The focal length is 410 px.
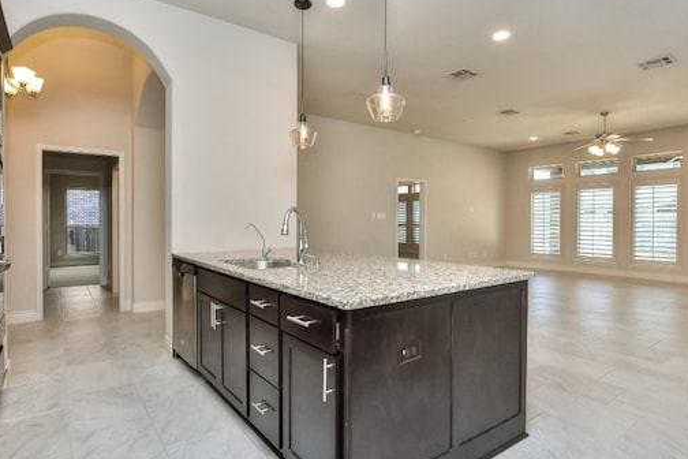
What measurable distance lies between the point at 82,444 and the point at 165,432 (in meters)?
0.41

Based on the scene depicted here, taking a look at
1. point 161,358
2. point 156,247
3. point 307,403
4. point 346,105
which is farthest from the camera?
point 346,105

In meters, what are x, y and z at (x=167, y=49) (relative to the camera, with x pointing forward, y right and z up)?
(3.46, -1.49, 1.52)

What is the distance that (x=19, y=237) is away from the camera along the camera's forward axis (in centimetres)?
453

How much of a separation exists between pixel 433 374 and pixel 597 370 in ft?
7.14

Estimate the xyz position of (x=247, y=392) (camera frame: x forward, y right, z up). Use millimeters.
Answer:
(2251, -528, -895)

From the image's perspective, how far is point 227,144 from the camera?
374 cm

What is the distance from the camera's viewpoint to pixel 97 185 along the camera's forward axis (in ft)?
32.6

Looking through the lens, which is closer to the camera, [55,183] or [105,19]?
[105,19]

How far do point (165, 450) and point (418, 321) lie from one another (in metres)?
1.50

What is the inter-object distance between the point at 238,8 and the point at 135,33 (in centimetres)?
86

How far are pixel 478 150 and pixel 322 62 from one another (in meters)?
6.56

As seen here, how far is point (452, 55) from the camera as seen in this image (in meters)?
4.53

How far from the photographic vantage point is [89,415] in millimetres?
2486

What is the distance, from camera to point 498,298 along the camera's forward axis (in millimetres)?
2128

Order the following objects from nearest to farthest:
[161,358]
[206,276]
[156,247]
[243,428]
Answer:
1. [243,428]
2. [206,276]
3. [161,358]
4. [156,247]

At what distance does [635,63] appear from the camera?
4.74 m

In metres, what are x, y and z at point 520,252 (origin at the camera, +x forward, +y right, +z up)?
(10.63, 4.57, -0.58)

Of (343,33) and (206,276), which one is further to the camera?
(343,33)

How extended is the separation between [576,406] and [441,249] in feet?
22.6

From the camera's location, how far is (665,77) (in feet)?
17.0

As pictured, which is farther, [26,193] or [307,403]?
[26,193]

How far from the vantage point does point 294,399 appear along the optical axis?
1.83 metres
